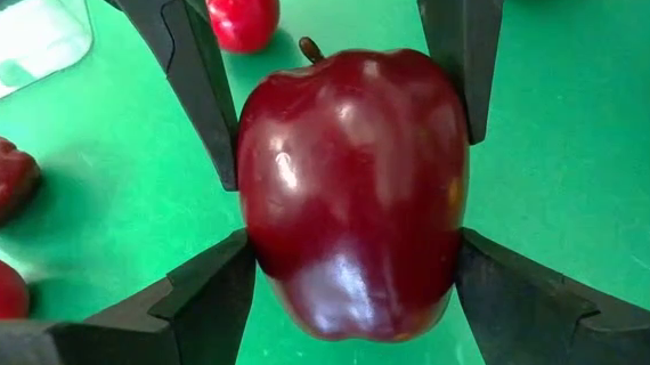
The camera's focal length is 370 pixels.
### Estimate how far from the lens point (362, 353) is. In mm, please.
Around 218 mm.

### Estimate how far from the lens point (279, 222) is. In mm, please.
Around 92 mm.

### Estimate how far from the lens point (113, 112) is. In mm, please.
Around 326 mm.

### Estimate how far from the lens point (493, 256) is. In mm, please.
Around 85 mm.

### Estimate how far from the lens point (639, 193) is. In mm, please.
Around 223 mm.

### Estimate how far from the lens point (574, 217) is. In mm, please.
Around 225 mm.

